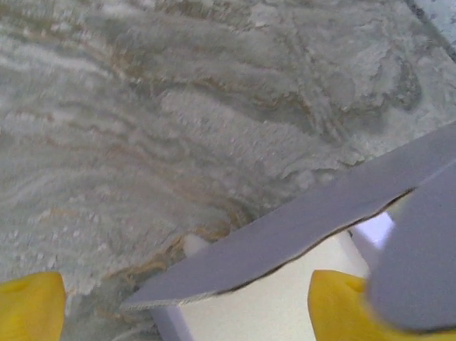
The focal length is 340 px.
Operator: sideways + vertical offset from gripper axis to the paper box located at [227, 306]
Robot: right: 0.030 m and down: 0.119 m
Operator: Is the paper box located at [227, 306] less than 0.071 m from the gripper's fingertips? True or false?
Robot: false
